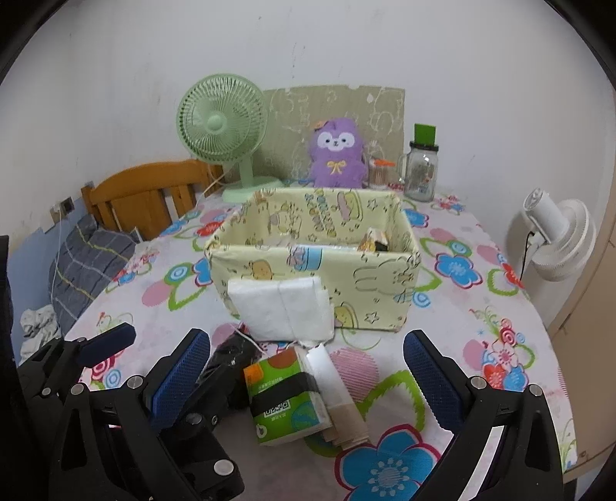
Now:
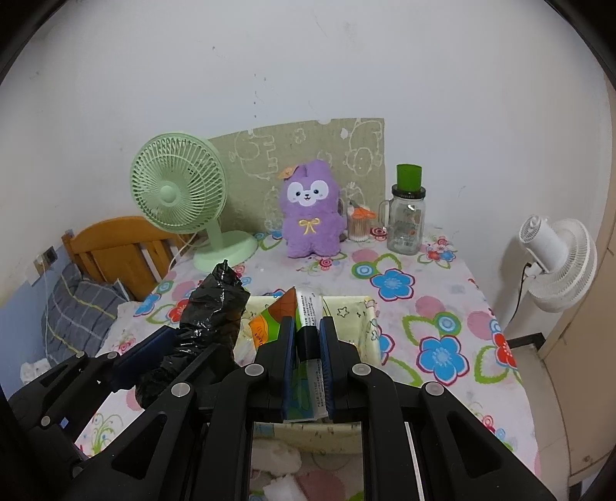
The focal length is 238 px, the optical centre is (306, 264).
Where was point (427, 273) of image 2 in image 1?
[439, 215]
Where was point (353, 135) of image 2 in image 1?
[377, 101]
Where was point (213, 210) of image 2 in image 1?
[252, 143]
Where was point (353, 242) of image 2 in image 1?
[373, 190]
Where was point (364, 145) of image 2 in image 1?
[387, 110]
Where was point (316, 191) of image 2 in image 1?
[343, 140]
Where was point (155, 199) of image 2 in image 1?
[201, 128]
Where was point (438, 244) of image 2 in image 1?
[449, 200]
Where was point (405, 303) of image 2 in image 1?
[421, 230]
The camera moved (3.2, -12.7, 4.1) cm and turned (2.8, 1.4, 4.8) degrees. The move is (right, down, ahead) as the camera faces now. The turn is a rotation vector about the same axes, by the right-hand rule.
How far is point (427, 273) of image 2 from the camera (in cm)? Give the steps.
Same point in image 1: (439, 215)
Lens distortion: too large to triangulate
Depth by eye ≈ 42.7 cm
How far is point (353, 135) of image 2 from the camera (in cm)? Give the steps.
Same point in image 1: (377, 101)
Lens distortion: too large to triangulate
Depth by eye ≈ 49.5 cm
